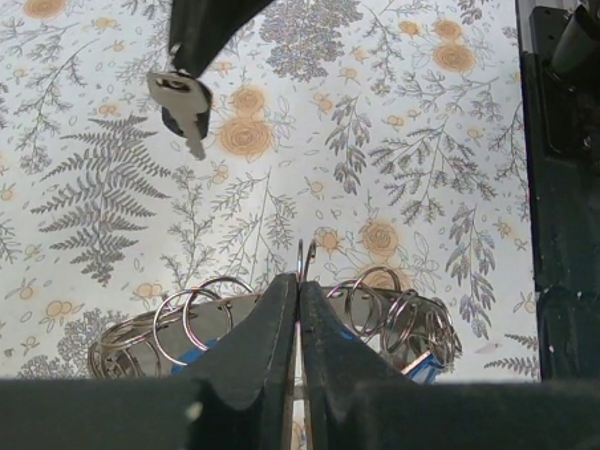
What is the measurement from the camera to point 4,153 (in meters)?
0.414

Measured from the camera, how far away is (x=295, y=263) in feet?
1.226

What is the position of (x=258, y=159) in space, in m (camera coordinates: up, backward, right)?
(0.053, -0.422, -0.034)

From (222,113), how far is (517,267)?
26.7 centimetres

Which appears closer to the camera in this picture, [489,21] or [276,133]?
[276,133]

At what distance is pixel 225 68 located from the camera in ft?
1.563

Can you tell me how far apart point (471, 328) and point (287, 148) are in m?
0.200

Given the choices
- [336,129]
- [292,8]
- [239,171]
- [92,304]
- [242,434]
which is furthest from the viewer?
[292,8]

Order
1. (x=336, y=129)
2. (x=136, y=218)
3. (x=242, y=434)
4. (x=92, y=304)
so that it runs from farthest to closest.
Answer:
(x=336, y=129) > (x=136, y=218) > (x=92, y=304) > (x=242, y=434)

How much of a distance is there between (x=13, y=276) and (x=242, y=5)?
266 mm

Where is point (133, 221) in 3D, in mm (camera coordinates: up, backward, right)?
(3, -386, -123)

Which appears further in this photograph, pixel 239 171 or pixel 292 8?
pixel 292 8

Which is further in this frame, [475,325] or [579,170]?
[579,170]

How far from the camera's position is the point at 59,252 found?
37.0cm

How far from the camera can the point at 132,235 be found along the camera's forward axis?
0.380 metres

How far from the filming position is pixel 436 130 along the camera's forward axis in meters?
0.446

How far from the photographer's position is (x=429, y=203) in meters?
0.406

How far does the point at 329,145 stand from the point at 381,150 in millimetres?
43

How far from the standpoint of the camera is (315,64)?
0.485 metres

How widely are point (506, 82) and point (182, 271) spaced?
34.1 centimetres

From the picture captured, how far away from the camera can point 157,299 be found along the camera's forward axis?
354 millimetres

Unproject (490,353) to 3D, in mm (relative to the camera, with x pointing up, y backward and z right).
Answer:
(-85, -343, 126)

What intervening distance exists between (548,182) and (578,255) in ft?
0.222
